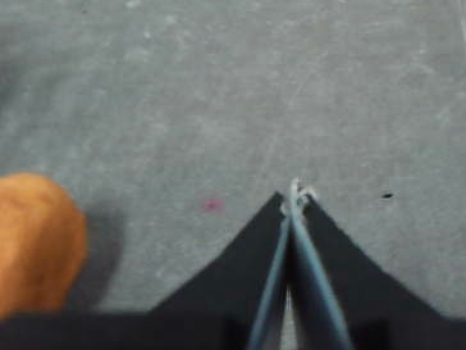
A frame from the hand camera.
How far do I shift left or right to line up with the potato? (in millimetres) left by 110 millimetres
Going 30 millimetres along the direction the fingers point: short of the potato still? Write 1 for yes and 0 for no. 1
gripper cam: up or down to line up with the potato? down
